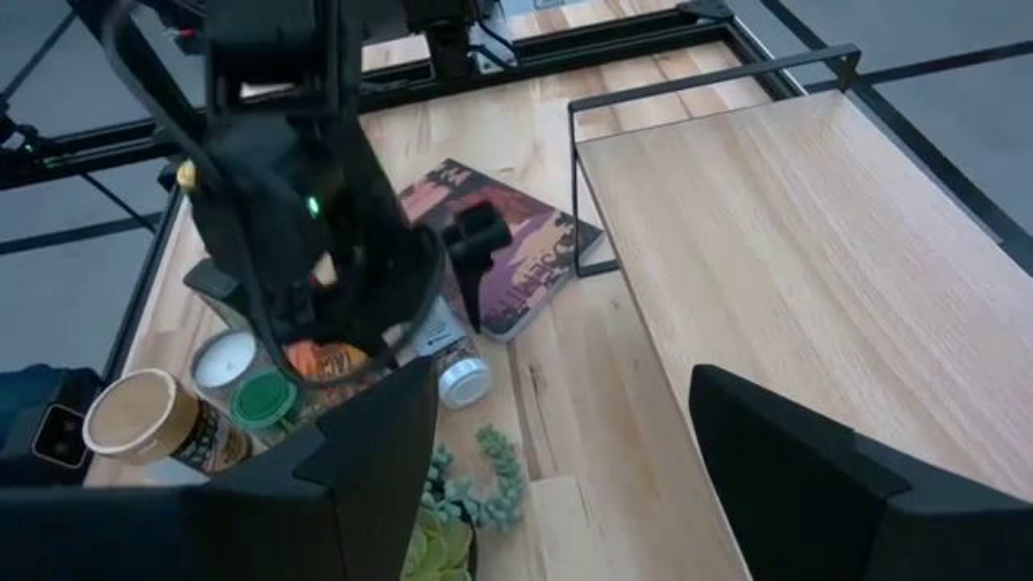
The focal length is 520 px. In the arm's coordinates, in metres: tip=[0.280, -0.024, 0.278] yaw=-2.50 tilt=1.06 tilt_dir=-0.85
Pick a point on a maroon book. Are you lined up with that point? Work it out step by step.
Maroon book: at (533, 271)
Where the gripper would land, going straight down: (592, 551)
Error right in the picture ≈ -0.036 m
Error up in the picture ≈ 0.274 m
Picture right, in the arm's axes = (cos(yaw), sin(yaw)) = (cos(-2.50), sin(-2.50)) = (-0.801, -0.598)
Picture up, in the arm's axes = (-sin(yaw), cos(yaw)) = (0.598, -0.801)
Move = error right × picture right + error up × picture up = -0.036 × (-0.801, -0.598) + 0.274 × (0.598, -0.801) = (0.193, -0.198) m
New position = tip + move = (0.280, -0.024) + (0.193, -0.198) = (0.473, -0.222) m
Distance to move = √(0.193² + (-0.198)²) = 0.277 m
Lined up (within 0.02 m)? 0.277 ≥ 0.02, so no
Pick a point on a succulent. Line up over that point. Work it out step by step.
Succulent: at (439, 541)
Where the gripper would land, going straight down: (592, 551)
Error right in the picture ≈ -0.085 m
Error up in the picture ≈ 0.023 m
Picture right, in the arm's axes = (cos(yaw), sin(yaw)) = (cos(-2.50), sin(-2.50)) = (-0.801, -0.598)
Picture up, in the arm's axes = (-sin(yaw), cos(yaw)) = (0.598, -0.801)
Move = error right × picture right + error up × picture up = -0.085 × (-0.801, -0.598) + 0.023 × (0.598, -0.801) = (0.082, 0.032) m
New position = tip + move = (0.280, -0.024) + (0.082, 0.032) = (0.362, 0.008) m
Distance to move = √(0.082² + 0.032²) = 0.088 m
Lined up before the move (within 0.02 m)? 0.088 ≥ 0.02, so no
